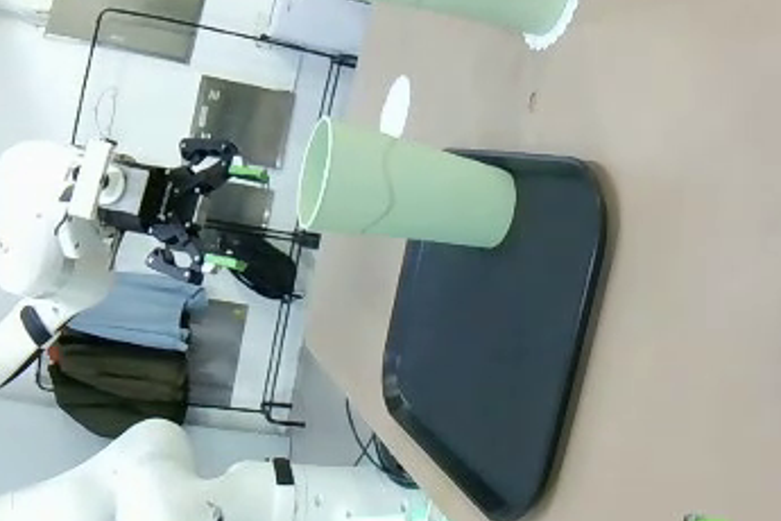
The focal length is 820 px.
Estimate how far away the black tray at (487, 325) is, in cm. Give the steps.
Actual size ~ 26.5 cm
Edges: (455, 481), (527, 154)
Size in the image = sqrt((527 - 455)**2 + (481 - 154)**2) = 335 px
Depth = focal length * actual size / size in the image = 820 * 26.5 / 335 = 64.9 cm
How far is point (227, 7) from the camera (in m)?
4.060
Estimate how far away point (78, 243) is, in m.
0.802
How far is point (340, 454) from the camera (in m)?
3.770
